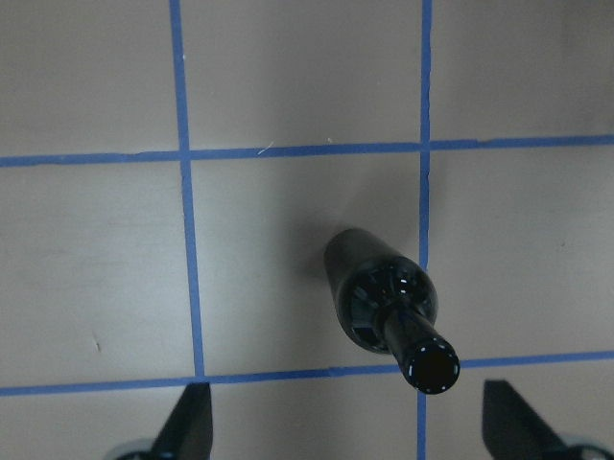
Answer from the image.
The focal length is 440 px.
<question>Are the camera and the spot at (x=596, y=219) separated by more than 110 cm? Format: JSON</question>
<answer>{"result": false}</answer>
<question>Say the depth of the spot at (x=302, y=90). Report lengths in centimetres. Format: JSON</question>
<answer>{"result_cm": 43.4}</answer>
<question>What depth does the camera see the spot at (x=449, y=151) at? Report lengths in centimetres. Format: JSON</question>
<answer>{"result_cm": 45.1}</answer>
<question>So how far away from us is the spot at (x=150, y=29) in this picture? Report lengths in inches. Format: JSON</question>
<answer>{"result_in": 16.4}</answer>
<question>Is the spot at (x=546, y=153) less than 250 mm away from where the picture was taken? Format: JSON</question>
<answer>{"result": false}</answer>
